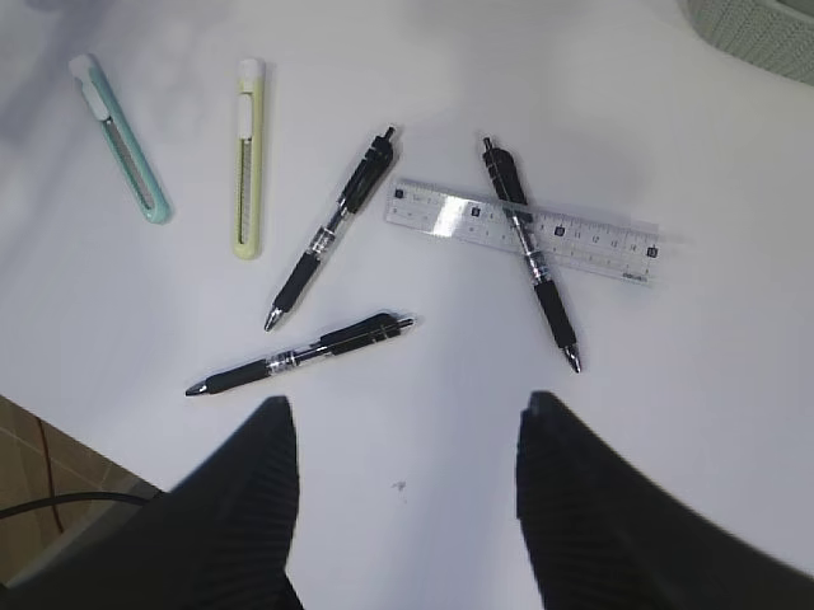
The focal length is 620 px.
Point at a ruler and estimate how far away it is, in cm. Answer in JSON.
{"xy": [620, 250], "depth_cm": 36.0}
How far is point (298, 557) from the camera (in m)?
0.38
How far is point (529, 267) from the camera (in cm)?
36.1
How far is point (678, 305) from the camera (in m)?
0.35
